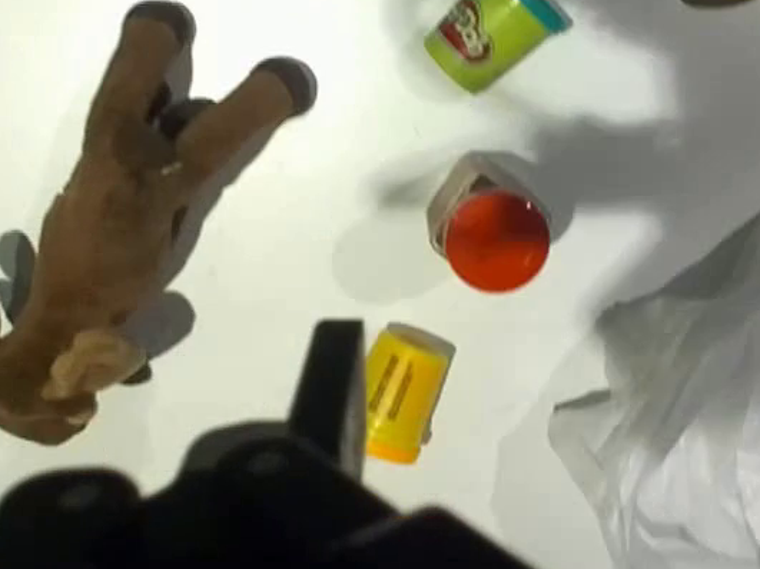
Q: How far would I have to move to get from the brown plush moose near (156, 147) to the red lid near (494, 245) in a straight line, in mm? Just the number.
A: 152
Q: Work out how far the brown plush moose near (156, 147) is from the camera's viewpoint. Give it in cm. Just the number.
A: 45
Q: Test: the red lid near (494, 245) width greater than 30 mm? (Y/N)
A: Y
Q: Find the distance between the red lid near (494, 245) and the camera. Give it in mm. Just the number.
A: 437
